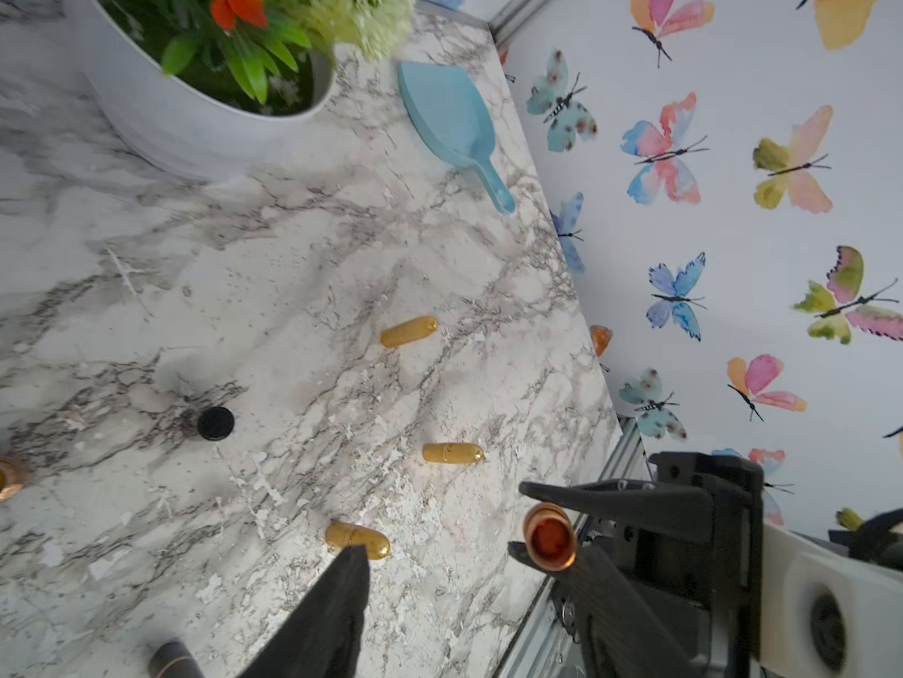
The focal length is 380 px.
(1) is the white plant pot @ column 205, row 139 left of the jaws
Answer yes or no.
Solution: yes
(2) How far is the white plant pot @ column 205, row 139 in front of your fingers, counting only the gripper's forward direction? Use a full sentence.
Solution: The forward offset of the white plant pot @ column 205, row 139 from the gripper's fingertips along the tool axis is 18.2 centimetres.
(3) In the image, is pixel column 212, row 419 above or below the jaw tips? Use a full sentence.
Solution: In the image, pixel column 212, row 419 is above the jaw tips.
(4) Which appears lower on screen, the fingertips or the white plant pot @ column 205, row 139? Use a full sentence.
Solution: The fingertips are lower in the 2D image.
